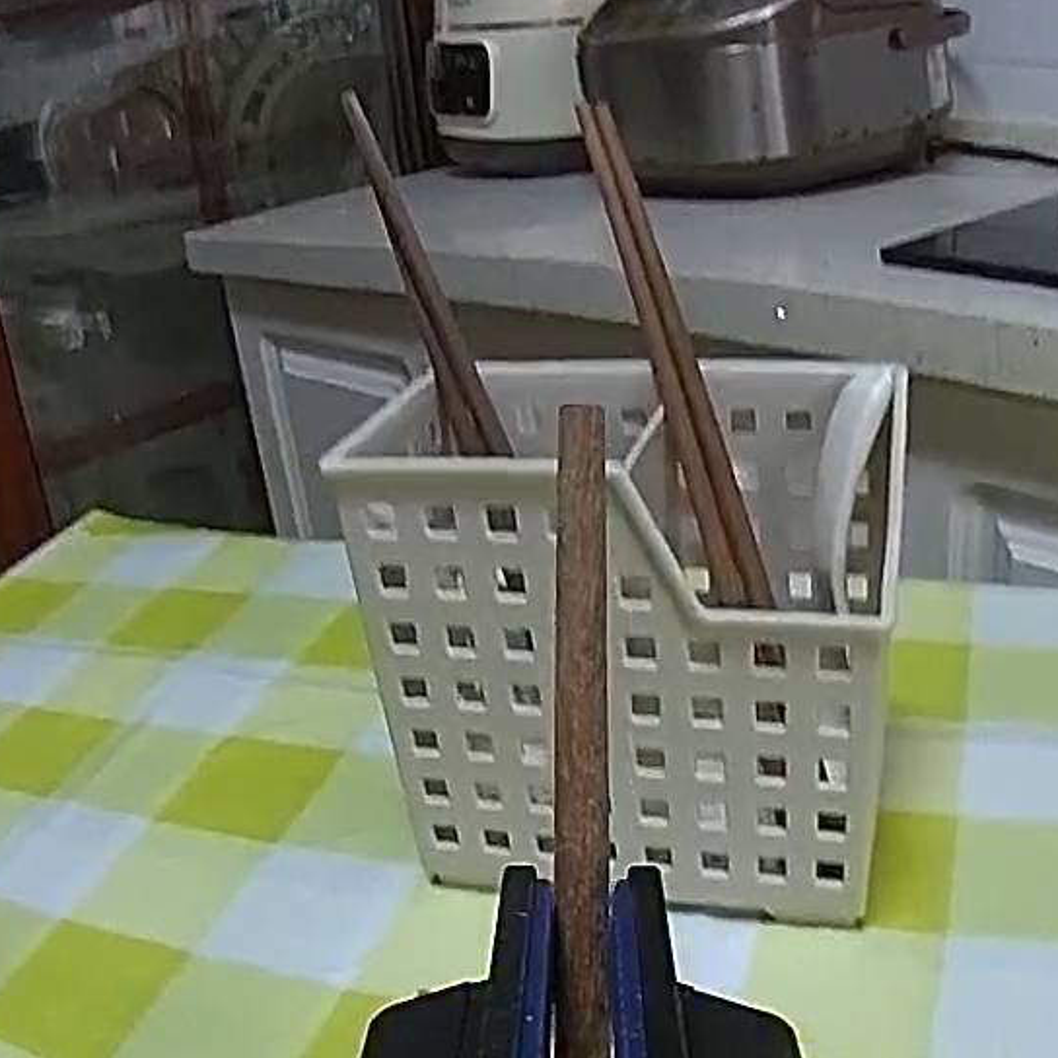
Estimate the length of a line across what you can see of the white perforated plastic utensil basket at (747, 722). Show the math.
True span: about 14.3 cm
Edge pixels: (365, 621), (889, 646)
Span in the image = sqrt((889 - 365)^2 + (646 - 621)^2) = 525 px
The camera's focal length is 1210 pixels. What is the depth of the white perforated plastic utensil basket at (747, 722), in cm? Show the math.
Depth = focal length * true span / span in the image = 1210 * 14.3 / 525 = 33.0 cm
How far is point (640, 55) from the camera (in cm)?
91.4
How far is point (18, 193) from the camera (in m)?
1.155
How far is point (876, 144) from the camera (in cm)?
95.7
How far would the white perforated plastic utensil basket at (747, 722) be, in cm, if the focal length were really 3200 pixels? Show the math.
Depth = focal length * true span / span in the image = 3200 * 14.3 / 525 = 87.2 cm
